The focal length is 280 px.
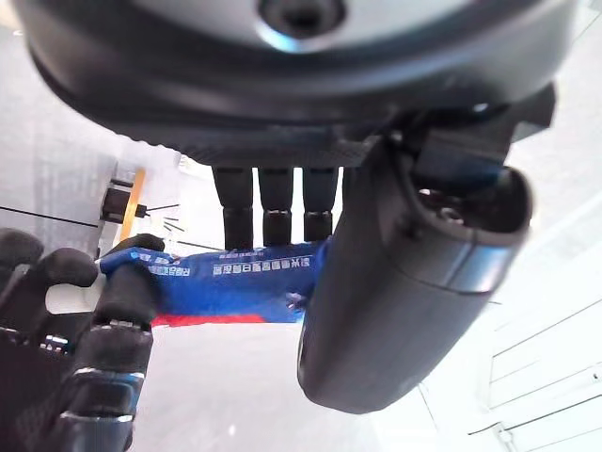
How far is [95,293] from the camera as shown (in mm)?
133

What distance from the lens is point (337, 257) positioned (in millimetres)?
70

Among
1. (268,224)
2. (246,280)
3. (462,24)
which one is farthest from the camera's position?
(268,224)

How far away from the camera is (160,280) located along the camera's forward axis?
13.0 cm

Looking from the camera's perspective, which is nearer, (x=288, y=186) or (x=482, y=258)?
(x=482, y=258)

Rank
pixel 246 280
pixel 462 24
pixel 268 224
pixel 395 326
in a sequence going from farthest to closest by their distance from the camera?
pixel 268 224, pixel 246 280, pixel 395 326, pixel 462 24

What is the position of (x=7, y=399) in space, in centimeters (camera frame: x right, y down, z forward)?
(-13.0, 7.1, 12.1)

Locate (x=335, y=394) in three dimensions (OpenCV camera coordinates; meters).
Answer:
(0.009, 0.046, 0.084)

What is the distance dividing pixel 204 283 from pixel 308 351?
58 mm

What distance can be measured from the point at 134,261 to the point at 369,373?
0.387 ft

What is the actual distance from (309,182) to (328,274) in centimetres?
7.3

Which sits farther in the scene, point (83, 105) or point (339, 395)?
point (339, 395)

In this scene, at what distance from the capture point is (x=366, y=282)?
0.060 m

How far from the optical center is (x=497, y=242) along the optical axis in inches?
1.89

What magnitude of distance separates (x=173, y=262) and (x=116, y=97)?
97 mm

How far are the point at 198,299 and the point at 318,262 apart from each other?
2.17 inches

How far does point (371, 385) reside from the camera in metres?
0.077

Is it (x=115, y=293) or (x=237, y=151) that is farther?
(x=115, y=293)

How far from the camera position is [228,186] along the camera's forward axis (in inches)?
4.88

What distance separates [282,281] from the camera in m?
0.111

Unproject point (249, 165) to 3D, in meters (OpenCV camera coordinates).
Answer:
(-0.014, -0.019, 0.072)

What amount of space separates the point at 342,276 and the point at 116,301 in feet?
0.321

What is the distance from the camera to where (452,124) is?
0.162ft
